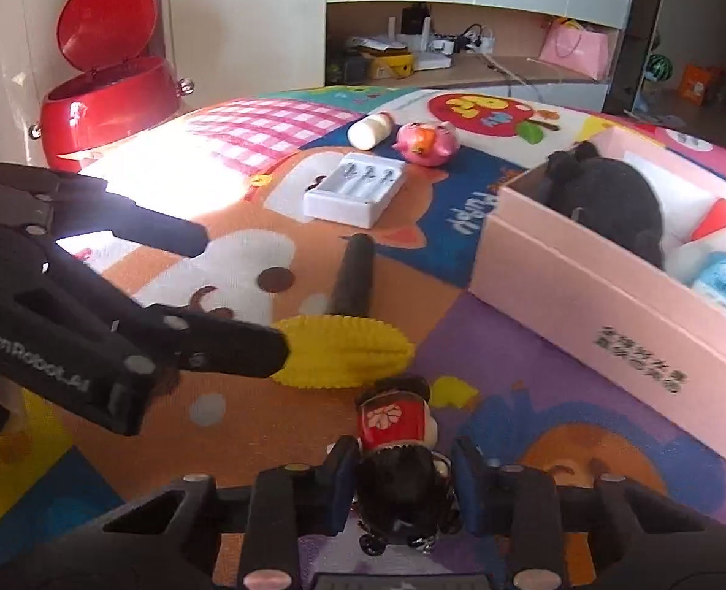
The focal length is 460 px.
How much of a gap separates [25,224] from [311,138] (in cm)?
30.5

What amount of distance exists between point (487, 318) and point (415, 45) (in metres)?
1.76

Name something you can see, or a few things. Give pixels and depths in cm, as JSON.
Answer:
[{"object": "pink cardboard box", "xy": [672, 324], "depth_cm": 16.3}, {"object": "small red-and-black doll", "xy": [396, 447], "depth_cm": 11.8}]

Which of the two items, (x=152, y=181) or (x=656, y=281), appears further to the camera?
(x=152, y=181)

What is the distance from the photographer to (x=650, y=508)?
6.6cm

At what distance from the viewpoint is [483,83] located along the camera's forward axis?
1.58 meters

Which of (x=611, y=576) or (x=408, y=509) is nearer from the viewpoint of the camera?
(x=611, y=576)

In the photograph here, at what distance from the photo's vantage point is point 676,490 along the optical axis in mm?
155

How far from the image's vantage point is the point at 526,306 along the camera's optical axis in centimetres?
22.2

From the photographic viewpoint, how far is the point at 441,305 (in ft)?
0.80

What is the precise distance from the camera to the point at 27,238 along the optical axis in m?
0.12

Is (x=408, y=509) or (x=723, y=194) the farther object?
(x=723, y=194)

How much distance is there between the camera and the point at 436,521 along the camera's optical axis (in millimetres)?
107

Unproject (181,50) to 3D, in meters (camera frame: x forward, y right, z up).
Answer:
(0.952, -0.457, 0.609)

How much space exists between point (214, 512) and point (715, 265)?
0.25 metres

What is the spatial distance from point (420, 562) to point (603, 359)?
13.1 centimetres

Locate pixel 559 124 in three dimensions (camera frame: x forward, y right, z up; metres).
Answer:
(0.447, 0.211, 0.193)

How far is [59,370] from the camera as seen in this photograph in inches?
3.46
